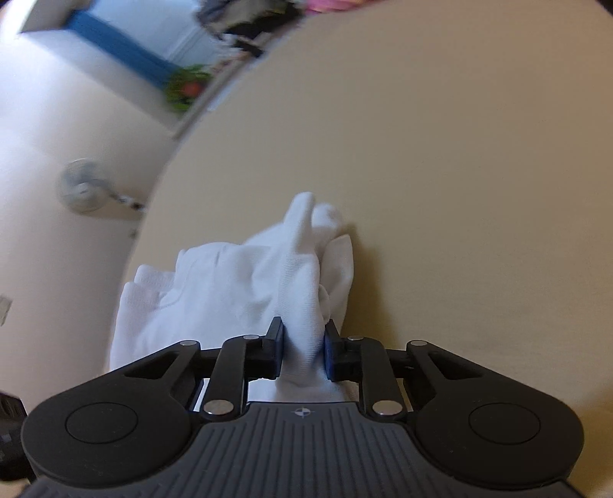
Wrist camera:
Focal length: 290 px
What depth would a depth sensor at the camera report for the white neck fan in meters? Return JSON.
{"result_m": null}
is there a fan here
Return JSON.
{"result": true}
